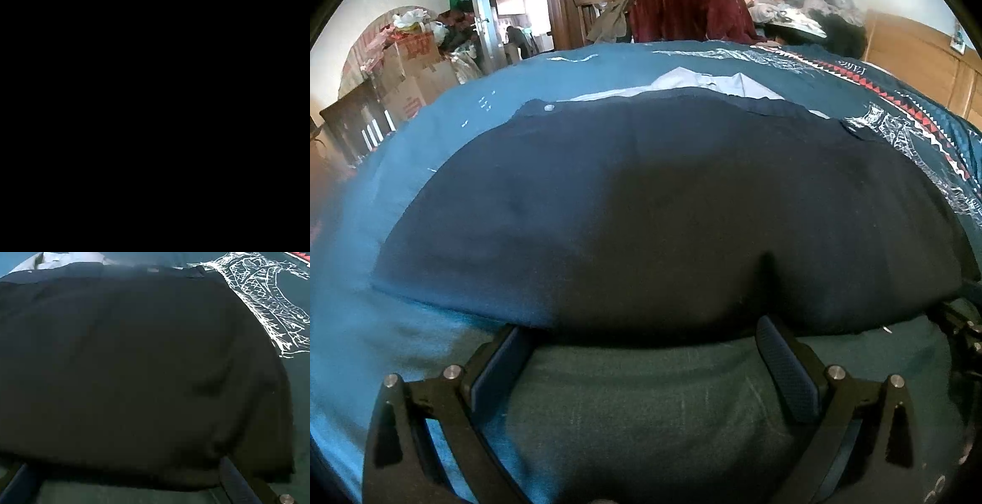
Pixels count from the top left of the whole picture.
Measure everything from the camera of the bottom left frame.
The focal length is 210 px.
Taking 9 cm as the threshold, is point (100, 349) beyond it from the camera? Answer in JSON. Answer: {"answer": true}
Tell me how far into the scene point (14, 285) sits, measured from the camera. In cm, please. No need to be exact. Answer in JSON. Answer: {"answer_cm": 22}
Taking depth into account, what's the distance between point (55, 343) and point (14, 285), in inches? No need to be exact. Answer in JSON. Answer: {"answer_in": 7}
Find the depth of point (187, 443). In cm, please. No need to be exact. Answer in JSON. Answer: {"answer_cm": 10}
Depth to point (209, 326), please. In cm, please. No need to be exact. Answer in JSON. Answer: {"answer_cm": 17}
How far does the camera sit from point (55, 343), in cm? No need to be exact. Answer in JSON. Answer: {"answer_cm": 14}
